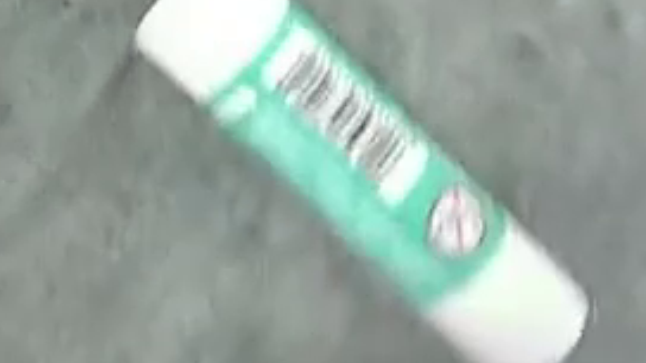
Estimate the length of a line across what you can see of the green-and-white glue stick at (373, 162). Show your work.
True span ≈ 2.0 cm
Endpoints: (323, 214), (413, 123)
Span in pixels = √((413 − 323)² + (214 − 123)²) = 128 px
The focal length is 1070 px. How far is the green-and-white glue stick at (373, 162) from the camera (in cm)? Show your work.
Distance = focal length × true span / span in pixels = 1070 × 2.0 / 128 = 16.7 cm
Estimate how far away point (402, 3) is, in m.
0.171
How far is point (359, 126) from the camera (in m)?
0.157
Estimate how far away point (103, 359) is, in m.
0.171
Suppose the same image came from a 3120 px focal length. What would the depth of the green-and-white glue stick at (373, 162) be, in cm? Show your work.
Distance = focal length × true span / span in pixels = 3120 × 2.0 / 128 = 48.8 cm
